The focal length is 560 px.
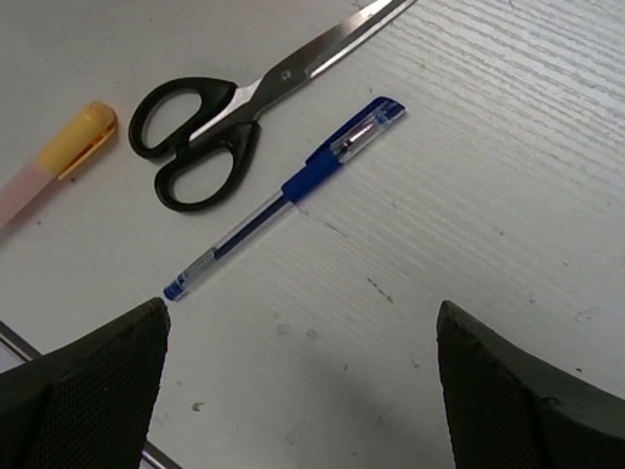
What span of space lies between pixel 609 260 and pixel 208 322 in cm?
18.7

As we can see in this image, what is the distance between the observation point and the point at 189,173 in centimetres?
28.0

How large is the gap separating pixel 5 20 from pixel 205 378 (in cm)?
22.6

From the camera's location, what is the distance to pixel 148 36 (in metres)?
0.285

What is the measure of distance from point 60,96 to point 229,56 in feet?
0.340

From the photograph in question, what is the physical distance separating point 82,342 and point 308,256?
158 millimetres

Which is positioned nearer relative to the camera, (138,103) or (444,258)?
(444,258)

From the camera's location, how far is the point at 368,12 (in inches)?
9.68

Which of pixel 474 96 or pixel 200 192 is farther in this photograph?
pixel 200 192

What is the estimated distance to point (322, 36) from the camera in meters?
0.253

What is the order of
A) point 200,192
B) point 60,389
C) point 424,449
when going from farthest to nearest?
point 200,192 > point 424,449 > point 60,389

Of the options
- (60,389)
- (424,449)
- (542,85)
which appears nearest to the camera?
(60,389)

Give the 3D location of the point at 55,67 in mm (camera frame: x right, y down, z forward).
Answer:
(-139, -90, 306)

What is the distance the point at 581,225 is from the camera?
0.223m

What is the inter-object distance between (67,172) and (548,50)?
0.775 ft

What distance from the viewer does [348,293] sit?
258mm

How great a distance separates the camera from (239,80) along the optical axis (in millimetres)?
269

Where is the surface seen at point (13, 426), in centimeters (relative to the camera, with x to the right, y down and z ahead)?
(-4.1, 2.6, 7.6)

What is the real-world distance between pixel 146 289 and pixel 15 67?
0.146 meters

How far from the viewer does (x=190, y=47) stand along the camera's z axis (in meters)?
0.277

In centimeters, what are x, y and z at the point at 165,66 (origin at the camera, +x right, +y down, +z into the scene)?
(-7.3, -8.4, 28.3)

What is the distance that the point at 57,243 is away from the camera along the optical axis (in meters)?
0.314

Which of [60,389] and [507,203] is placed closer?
[60,389]
